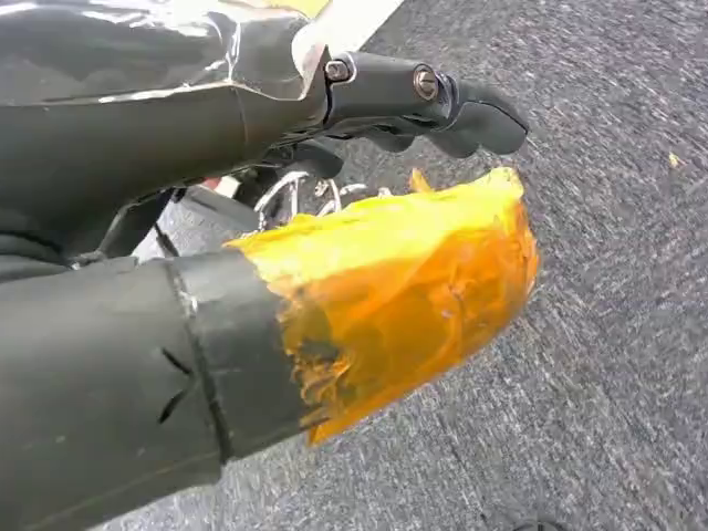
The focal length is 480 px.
- How much further from the camera does pixel x=474, y=461 appear to be than pixel x=610, y=448? Tell me briefly.
- It's 10.7 centimetres deeper.
- Depth to pixel x=659, y=145, please. Tell me briefly.
- 54.0 centimetres or so.
- From where the camera stands, is pixel x=655, y=493 or pixel x=566, y=89 closer? Tell me briefly.
- It's pixel x=655, y=493.
- Work out how far pixel x=606, y=222 is from the camera's viewpoint. Tell me briefly.
- Looks like 56.6 centimetres.
- Quick one: depth of pixel x=394, y=485? Tell me briefly.
- The camera is 67.5 centimetres from pixel x=394, y=485.
- What is the true 3D distance from pixel x=394, y=485 to pixel x=606, y=222? Tell me briefly.
- Around 46.5 centimetres.
